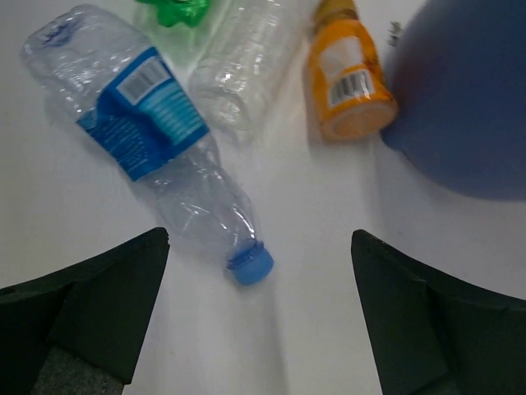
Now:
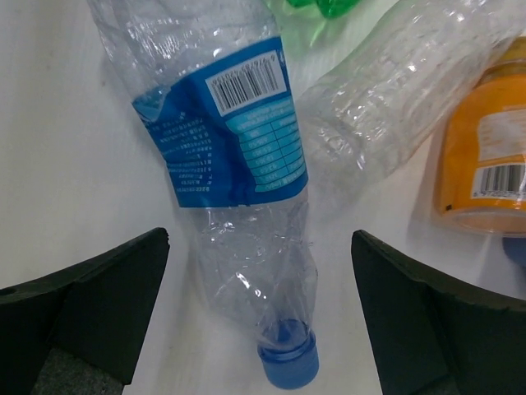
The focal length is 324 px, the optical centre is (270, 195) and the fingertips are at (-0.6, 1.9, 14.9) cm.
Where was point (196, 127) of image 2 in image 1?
[125, 123]
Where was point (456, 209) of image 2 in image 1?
[326, 122]
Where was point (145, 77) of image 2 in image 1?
[79, 101]
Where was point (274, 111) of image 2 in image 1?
[166, 92]
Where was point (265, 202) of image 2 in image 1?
[182, 151]
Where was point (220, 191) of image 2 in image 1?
[154, 157]
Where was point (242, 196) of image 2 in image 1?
[168, 154]
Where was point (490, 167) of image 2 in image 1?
[333, 85]
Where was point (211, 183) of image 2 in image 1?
[147, 155]
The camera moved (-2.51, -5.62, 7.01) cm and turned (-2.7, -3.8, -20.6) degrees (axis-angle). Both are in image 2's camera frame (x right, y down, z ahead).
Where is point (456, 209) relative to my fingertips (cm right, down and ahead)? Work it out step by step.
Same point in image 1: (326, 122)
Lens distortion: small
Without the rotation = (326, 122) rotated by (2.7, 3.8, 20.6) degrees = (374, 134)
Shift in x = 374 - 456 = -82 px
Pixels from centre = 374 - 270 = 104 px
Depth = (focal length * move right - pixels from centre * move ahead) / shift = (324 * (-2.51) - 104 * 7.01) / (-82) = (-813.24 - 729.04) / (-82) = -1542.28 / (-82) = 18.8 cm
Right of the camera = (x - centre x) * depth / focal length = (456 - 270) * 18.8 / 324 = 10.8 cm
Down from the camera = (y - centre y) * depth / focal length = (209 - 195) * 18.8 / 324 = 0.8 cm
Offset = (right, down, depth) - fingertips = (10.8, 0.8, 18.8) - (-0.6, 1.9, 14.9) = (11.4, -1.1, 3.9) cm
If I closed now, would that point be between the fingertips? no
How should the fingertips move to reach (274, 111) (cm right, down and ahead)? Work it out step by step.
Same point in image 1: (166, 92)
Lens distortion: small
Without the rotation = (166, 92) rotated by (2.7, 3.8, 20.6) degrees = (232, 50)
Shift in y = 50 - 111 = -61 px
Pixels from centre = 50 - 195 = -145 px
Depth = (focal length * move down - pixels from centre * move ahead) / shift = (324 * (-5.62) - (-145) * 7.01) / (-61) = (-1820.88 - (-1016.45)) / (-61) = -804.43 / (-61) = 13.2 cm
Right of the camera = (x - centre x) * depth / focal length = (274 - 270) * 13.2 / 324 = 0.2 cm
Down from the camera = (y - centre y) * depth / focal length = (111 - 195) * 13.2 / 324 = -3.4 cm
Offset = (right, down, depth) - fingertips = (0.2, -3.4, 13.2) - (-0.6, 1.9, 14.9) = (0.8, -5.3, -1.7) cm
If I closed now, would that point be between the fingertips? no
